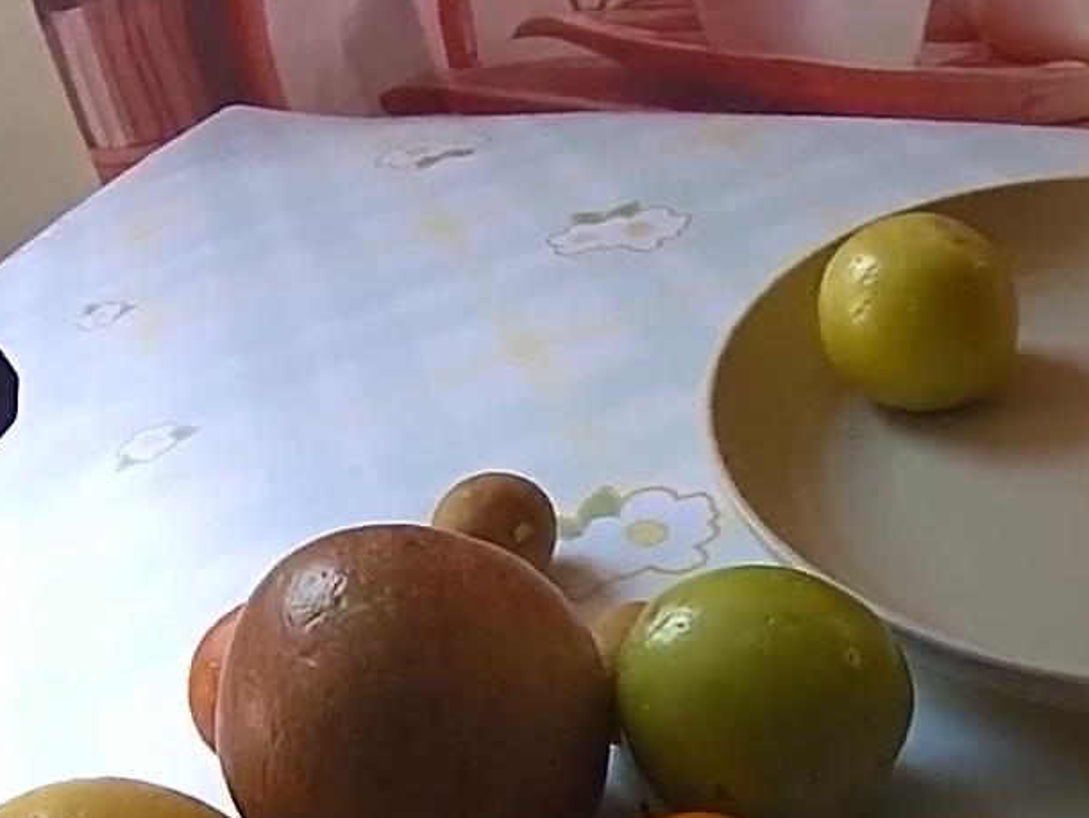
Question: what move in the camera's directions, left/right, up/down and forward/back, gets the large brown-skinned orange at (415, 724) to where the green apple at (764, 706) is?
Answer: right 5.1 cm, then up 0.2 cm, then forward 0.9 cm

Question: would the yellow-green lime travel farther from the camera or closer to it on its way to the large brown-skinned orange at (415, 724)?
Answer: closer

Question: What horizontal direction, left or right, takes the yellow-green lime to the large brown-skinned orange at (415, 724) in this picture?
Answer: left

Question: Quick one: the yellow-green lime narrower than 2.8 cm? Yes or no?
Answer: no

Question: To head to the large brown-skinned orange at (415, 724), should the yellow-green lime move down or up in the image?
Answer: down

